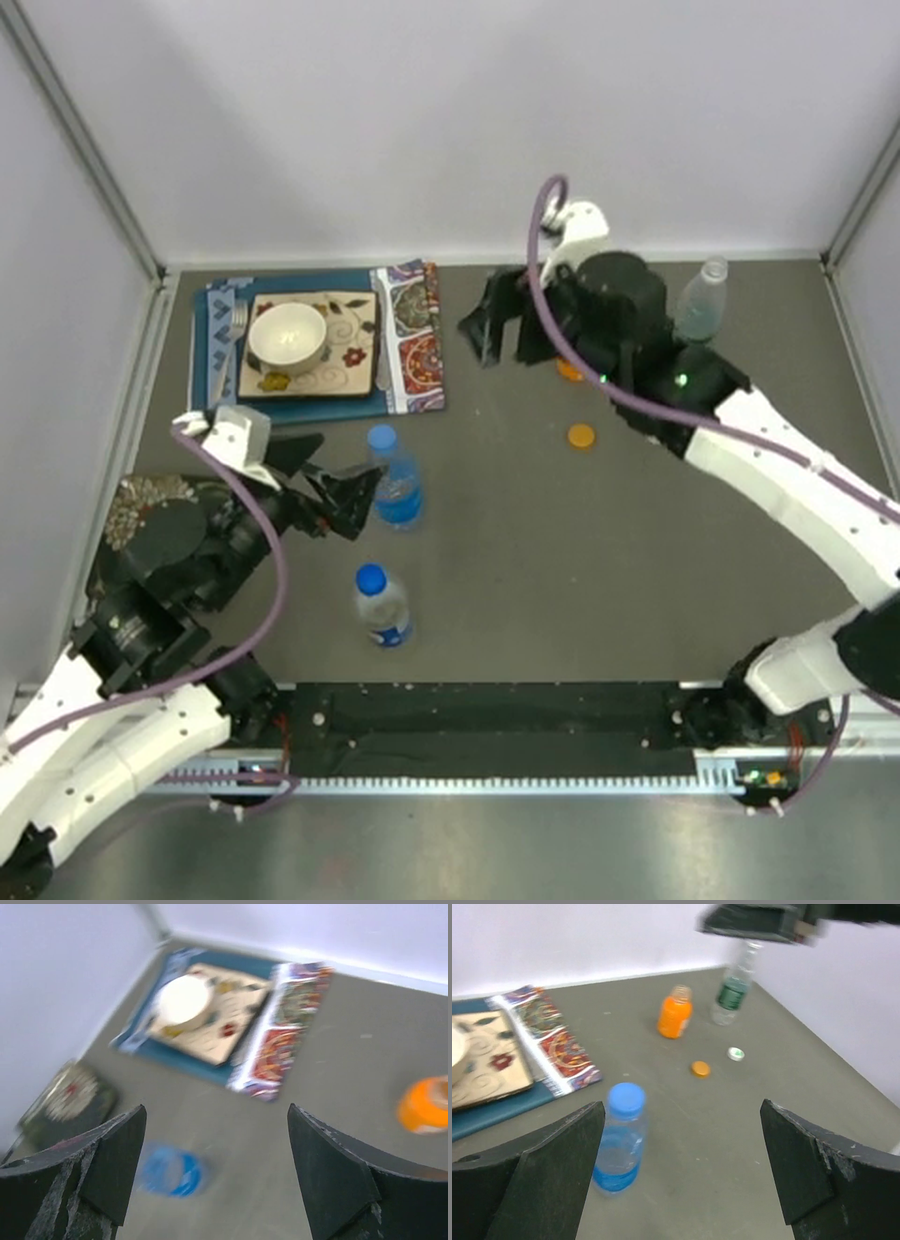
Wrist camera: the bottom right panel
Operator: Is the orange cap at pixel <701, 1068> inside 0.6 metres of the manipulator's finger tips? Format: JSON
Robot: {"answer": true}
